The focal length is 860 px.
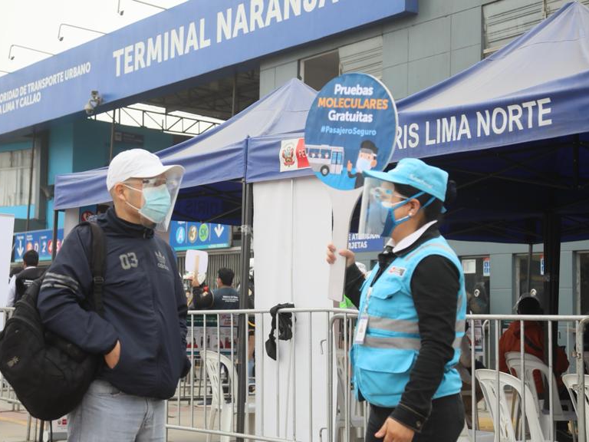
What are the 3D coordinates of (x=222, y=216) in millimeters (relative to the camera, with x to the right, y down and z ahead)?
(-997, -58, 11744)

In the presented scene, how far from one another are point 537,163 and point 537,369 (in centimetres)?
222

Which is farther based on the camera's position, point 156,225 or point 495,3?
point 495,3

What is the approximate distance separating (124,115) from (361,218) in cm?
2816

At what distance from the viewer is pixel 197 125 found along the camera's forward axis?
31.4 metres

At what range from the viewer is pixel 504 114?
607 cm

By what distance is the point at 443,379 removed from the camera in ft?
11.1

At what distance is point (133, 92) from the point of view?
2336 centimetres

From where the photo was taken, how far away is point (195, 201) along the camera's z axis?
11212 millimetres

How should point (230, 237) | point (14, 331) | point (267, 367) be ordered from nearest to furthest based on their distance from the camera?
point (14, 331) < point (267, 367) < point (230, 237)

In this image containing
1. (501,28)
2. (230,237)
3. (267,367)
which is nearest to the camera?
(267,367)

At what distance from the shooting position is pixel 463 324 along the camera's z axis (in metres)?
3.46

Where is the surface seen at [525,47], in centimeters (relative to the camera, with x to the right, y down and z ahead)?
(189, -141, 703)

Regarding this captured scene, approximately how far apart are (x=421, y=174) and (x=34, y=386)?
1.78 metres

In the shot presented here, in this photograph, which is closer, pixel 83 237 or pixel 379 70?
pixel 83 237

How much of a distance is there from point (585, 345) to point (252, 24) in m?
13.7

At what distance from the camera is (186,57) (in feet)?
71.0

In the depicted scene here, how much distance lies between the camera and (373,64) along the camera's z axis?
17.5 meters

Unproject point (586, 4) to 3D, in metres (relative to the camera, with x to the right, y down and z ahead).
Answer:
(4.73, -3.50, 14.00)

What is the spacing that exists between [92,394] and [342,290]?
1.53 meters

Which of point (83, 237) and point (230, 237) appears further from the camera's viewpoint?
point (230, 237)

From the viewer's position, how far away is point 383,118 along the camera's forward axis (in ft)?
17.1

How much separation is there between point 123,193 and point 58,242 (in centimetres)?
2336
